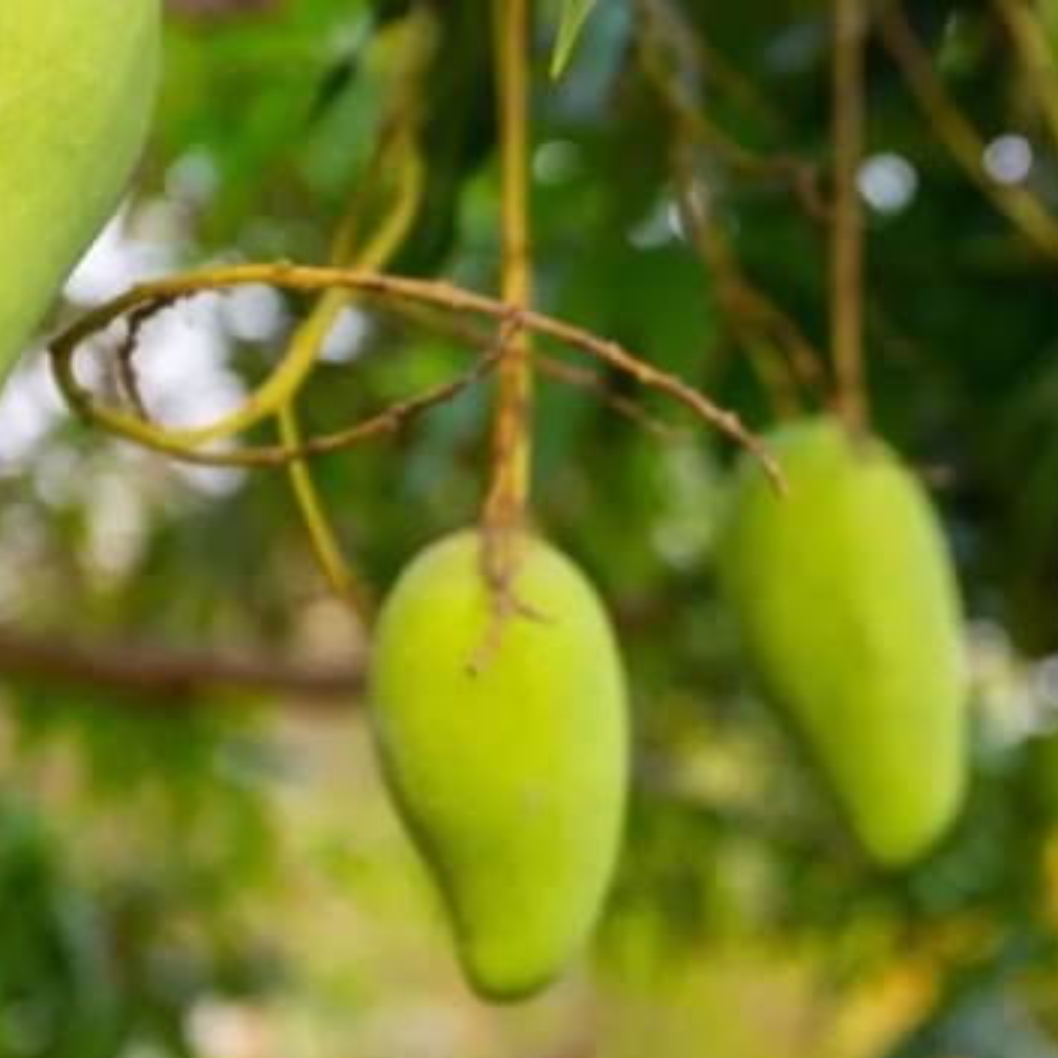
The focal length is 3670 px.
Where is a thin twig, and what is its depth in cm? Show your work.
Position in the image: (367, 286)
Edge pixels: (61, 334), (774, 460)
Apparent size = sqrt((774 - 61)^2 + (460 - 334)^2) = 724 px
Physical size: about 14.7 cm
Distance from the camera = focal length * physical size / apparent size = 3670 * 14.7 / 724 = 74.5 cm
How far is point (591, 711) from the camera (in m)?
0.778
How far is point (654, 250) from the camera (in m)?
1.130
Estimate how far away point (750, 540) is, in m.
0.909
